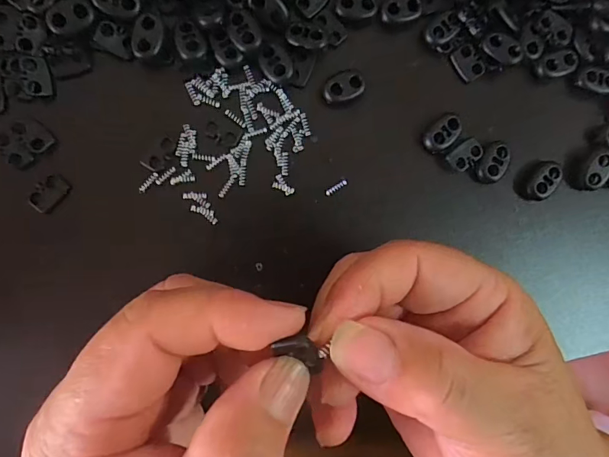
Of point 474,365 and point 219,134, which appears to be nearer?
point 474,365

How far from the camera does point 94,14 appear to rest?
195mm

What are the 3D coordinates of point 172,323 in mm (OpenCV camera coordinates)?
(-33, 24, 109)

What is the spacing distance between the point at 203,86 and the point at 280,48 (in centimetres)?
4.1

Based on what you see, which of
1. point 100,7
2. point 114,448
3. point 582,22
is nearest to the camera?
point 114,448

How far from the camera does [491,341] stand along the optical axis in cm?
13.5

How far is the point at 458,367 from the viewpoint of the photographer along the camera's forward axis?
11.4 cm

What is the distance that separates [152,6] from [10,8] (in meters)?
0.062

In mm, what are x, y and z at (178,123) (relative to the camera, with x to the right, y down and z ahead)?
(-60, -50, 205)

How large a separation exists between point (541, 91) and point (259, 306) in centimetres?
20.9

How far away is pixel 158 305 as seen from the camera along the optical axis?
0.111 metres

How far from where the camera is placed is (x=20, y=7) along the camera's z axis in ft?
0.641

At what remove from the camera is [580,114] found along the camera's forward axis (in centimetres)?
22.9

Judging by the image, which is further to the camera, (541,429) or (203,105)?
(203,105)

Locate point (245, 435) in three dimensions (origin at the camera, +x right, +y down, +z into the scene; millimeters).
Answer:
(-15, 52, 108)

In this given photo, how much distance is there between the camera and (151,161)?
20.3cm

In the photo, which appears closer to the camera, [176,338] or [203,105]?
[176,338]

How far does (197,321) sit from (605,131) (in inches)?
9.02

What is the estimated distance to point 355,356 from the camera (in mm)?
116

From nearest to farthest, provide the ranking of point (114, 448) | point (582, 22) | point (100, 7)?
1. point (114, 448)
2. point (100, 7)
3. point (582, 22)

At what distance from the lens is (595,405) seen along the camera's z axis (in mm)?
1107

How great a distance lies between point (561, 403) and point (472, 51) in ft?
0.548

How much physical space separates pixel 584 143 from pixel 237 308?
0.693ft
